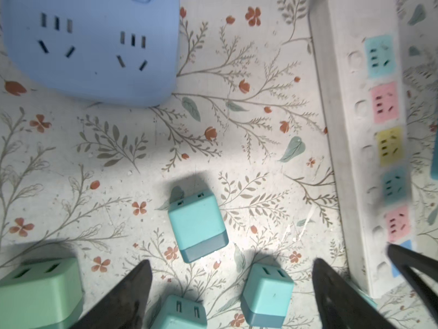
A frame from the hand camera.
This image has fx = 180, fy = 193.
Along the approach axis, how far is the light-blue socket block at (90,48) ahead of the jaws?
7.6 cm.
